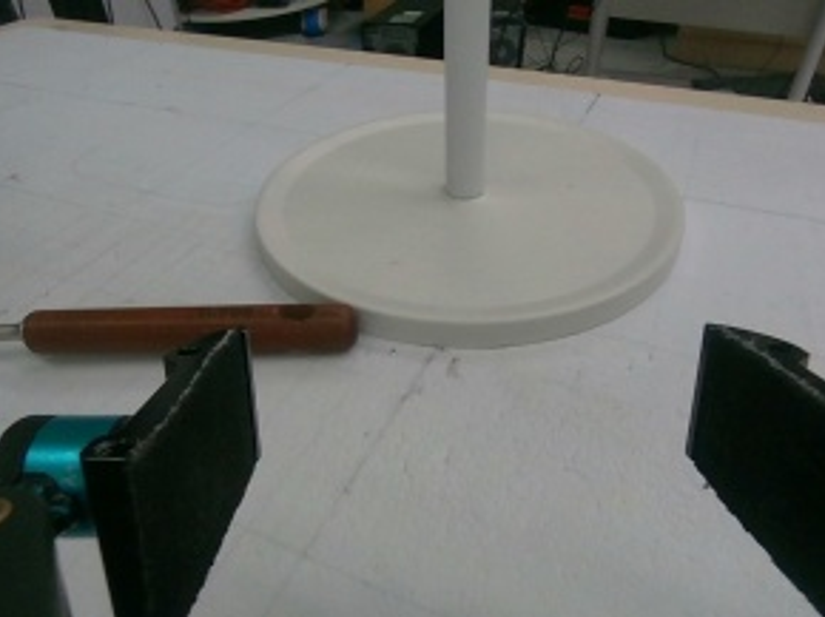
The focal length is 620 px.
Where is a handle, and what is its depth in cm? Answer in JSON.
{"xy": [291, 328], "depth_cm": 23.0}
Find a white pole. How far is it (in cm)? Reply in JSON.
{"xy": [462, 81], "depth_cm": 26.5}
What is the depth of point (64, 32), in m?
0.608
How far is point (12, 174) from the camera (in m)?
0.368
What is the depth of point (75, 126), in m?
0.421
